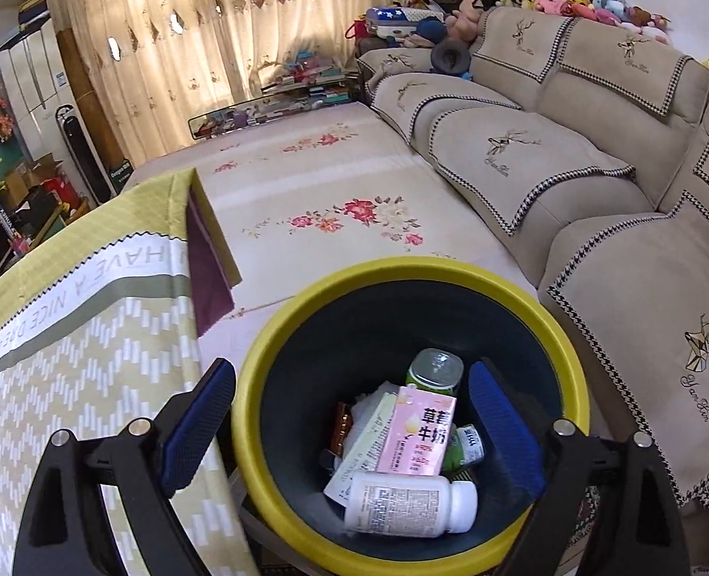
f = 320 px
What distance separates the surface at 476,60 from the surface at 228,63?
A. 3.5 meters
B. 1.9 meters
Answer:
B
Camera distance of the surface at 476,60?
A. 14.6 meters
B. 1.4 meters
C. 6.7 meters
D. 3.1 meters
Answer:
B
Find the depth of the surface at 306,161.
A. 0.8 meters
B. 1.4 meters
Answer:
B
